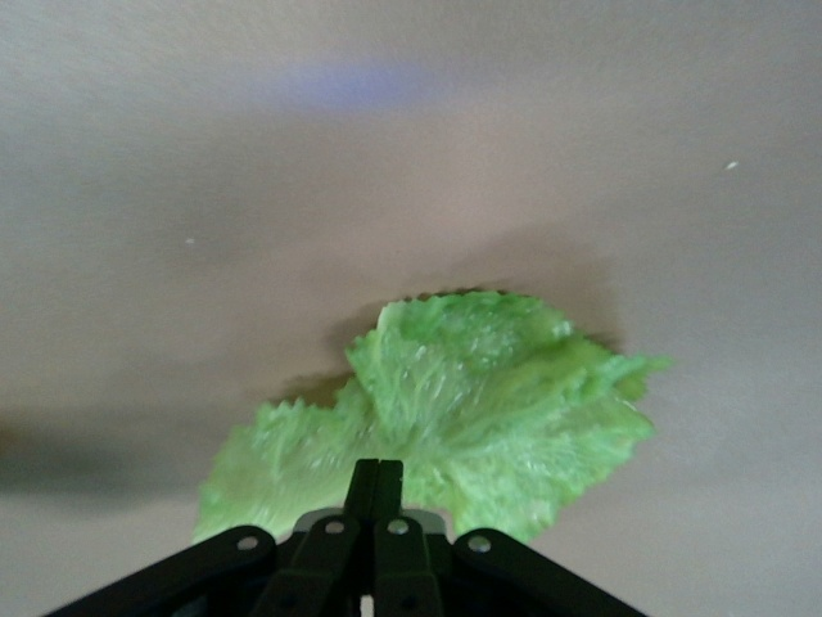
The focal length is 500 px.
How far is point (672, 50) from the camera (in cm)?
12.4
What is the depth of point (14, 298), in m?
0.156
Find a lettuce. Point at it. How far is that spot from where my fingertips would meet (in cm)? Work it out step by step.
Where the fingertips would meet: at (381, 491), depth ≈ 16.4 cm
Lettuce: at (506, 411), depth ≈ 16.2 cm
Forward = object depth − fingertip depth = 16.2 − 16.4 = -0.2 cm
Right of the fingertips ≈ 4.1 cm
Down from the fingertips ≈ -2.7 cm
Straight-line distance = √(forward² + right² + down²) = √((-0.2)² + 4.1² + (-2.7)²) = 4.9 cm
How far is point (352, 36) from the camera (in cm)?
11.9
